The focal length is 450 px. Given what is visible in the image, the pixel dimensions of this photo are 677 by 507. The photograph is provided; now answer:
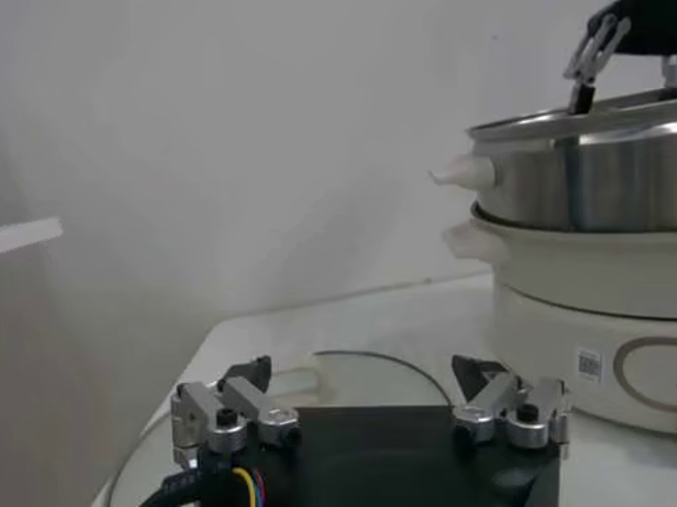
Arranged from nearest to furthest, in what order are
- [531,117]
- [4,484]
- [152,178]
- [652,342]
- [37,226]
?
[652,342] → [37,226] → [531,117] → [152,178] → [4,484]

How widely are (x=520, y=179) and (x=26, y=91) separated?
0.68m

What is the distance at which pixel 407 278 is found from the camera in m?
0.70

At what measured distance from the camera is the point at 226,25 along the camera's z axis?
612mm

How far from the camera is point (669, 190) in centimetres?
25.4

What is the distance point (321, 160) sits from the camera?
0.66m

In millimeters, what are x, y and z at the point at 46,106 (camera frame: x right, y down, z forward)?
(-417, -209, 643)

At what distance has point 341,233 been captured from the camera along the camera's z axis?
0.68 meters

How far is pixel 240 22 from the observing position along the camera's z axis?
0.61 meters

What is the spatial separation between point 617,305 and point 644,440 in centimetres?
10.1

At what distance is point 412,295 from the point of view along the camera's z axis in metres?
0.66

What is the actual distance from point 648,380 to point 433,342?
23.8 cm

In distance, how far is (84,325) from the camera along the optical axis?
2.379ft

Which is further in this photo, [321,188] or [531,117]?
[321,188]

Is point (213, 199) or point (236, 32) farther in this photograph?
point (213, 199)

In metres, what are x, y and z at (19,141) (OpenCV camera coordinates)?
(-0.464, -0.163, 0.655)

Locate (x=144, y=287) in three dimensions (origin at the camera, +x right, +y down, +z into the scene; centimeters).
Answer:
(-30.5, 5.3, 70.8)

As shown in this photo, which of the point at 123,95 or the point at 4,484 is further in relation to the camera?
the point at 4,484

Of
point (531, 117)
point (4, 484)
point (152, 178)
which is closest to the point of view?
point (531, 117)

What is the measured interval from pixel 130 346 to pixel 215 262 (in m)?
0.21

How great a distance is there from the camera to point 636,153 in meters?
0.26

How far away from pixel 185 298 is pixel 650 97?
65.6cm

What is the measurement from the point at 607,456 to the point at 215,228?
55.7 centimetres
